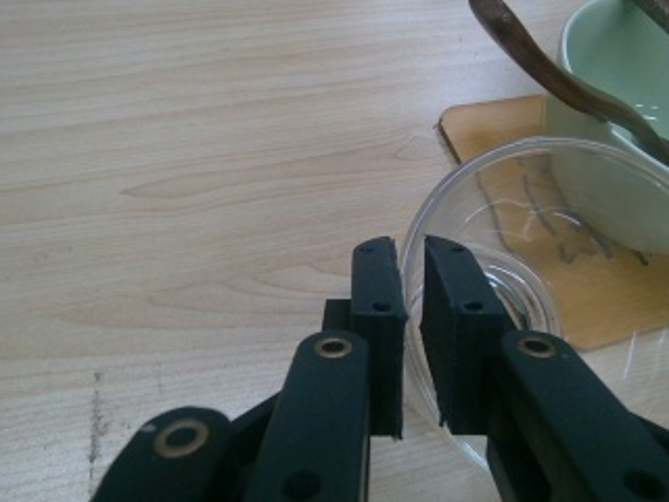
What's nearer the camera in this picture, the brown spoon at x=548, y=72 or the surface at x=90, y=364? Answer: brown spoon at x=548, y=72
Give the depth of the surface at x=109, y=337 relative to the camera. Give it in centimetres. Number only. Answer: 17.1
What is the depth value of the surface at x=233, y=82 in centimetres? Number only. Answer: 24.7
